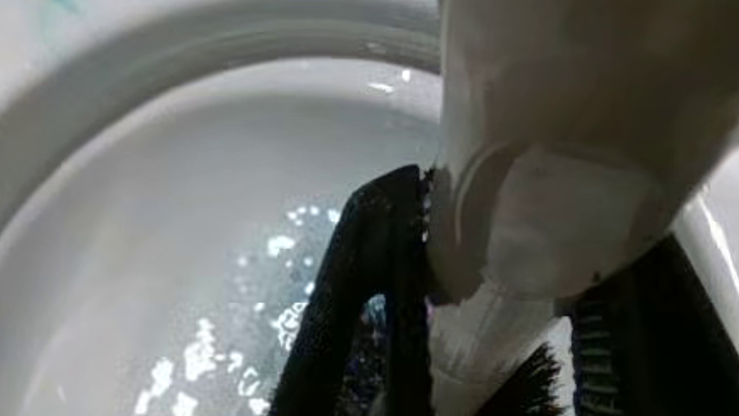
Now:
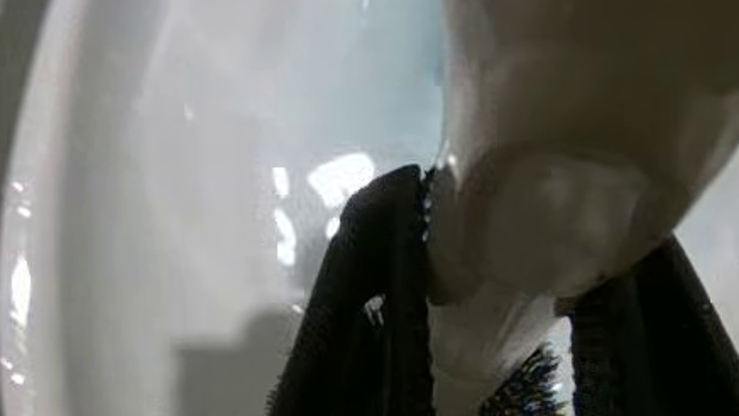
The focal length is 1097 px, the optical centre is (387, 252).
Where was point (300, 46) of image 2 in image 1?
[161, 380]
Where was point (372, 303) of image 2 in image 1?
on the gripper
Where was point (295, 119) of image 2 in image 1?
out of view
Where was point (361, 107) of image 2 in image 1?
out of view
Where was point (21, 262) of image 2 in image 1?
out of view
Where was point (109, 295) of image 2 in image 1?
out of view
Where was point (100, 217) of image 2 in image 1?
out of view
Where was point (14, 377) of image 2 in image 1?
out of view
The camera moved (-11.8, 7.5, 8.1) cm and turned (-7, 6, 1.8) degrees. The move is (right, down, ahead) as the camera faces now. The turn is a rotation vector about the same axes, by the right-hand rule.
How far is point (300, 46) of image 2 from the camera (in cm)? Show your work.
Match in image 1: (161, 380)
Lens distortion: small
With the camera's turn undone = (161, 380) rotated by (7, -6, -1.8) degrees = (42, 256)
Parallax in x = 42 - 300 = -258 px
Pixels from centre = 42 - 387 = -345 px
Depth = (focal length × move right - pixels from centre × move ahead) / parallax = (1097 × (-11.8) - (-345) × 8.1) / (-258) = (-12944.6 - (-2794.5)) / (-258) = -10150.1 / (-258) = 39.3 cm
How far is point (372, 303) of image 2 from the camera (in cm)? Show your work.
Match in image 1: it moves with the camera, so can't triangulate
Estimated depth ≈ 10.9 cm
